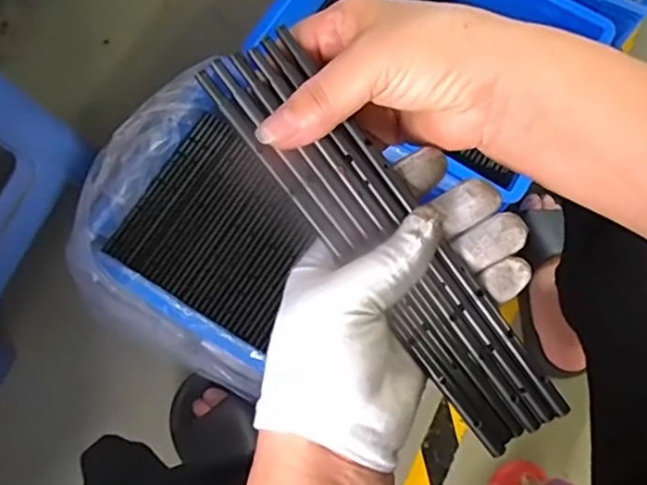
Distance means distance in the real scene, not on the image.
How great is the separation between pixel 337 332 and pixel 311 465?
0.053m

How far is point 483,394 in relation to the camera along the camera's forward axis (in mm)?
285

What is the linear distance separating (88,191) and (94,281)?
0.108 meters

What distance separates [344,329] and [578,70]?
0.145m

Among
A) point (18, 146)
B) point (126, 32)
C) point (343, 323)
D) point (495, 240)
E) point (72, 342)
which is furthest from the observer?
point (126, 32)

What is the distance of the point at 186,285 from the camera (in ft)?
2.379

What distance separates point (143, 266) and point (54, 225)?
127mm

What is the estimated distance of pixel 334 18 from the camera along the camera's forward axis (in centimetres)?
27.2

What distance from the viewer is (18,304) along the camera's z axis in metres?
0.766

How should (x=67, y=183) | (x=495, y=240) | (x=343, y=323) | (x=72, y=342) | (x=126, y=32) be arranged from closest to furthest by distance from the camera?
1. (x=343, y=323)
2. (x=495, y=240)
3. (x=67, y=183)
4. (x=72, y=342)
5. (x=126, y=32)

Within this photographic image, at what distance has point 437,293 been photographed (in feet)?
0.913

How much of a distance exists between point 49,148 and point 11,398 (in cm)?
32.3

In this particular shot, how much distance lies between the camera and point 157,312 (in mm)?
693

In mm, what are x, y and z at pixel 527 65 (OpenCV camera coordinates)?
(86, -75, 246)

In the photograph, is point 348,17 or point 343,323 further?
point 348,17

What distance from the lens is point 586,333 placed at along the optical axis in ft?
1.487

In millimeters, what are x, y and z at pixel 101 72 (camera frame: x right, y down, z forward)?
(-325, -249, 889)

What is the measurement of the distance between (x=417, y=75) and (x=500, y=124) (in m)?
0.047

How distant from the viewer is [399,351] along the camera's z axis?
0.275m

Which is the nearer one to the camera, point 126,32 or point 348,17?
point 348,17

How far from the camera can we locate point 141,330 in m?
0.714

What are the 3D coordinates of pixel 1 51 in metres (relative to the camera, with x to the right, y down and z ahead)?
(-0.463, -0.275, 0.880)

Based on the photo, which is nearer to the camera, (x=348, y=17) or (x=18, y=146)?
(x=348, y=17)
